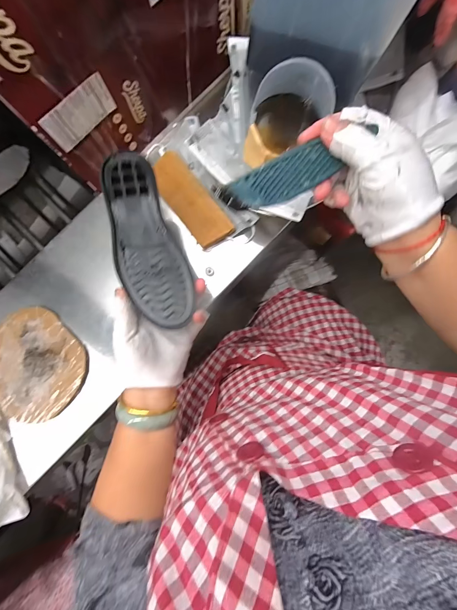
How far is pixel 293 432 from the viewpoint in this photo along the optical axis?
236mm

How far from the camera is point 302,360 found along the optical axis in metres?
0.419

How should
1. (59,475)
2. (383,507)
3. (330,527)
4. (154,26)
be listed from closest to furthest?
(383,507)
(330,527)
(154,26)
(59,475)

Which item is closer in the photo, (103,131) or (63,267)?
(103,131)

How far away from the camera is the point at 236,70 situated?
34.8cm

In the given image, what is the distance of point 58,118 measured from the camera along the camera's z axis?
0.281m

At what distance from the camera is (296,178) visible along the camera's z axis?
22.4 cm

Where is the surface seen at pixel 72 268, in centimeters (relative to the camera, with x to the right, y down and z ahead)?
(-23.6, -5.5, 40.6)

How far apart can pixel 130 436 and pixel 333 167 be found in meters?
0.329

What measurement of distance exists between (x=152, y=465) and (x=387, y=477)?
0.230m

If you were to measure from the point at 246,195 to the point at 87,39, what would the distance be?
0.213 m

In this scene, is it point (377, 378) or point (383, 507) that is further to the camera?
point (377, 378)

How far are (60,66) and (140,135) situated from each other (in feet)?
0.574

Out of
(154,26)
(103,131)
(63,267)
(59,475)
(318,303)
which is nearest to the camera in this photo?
(154,26)

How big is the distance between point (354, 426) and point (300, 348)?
0.753 feet

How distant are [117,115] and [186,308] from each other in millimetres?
254

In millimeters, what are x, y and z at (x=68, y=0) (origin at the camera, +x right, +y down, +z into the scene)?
(-132, -252, 222)

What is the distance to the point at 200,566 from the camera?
172 mm

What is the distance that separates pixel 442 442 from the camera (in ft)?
0.619

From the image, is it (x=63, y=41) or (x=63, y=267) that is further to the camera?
(x=63, y=267)

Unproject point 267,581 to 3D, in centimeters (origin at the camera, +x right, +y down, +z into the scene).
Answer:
(2.3, 16.5, 15.9)

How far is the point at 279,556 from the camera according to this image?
180 millimetres

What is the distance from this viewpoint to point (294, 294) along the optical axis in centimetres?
48.3
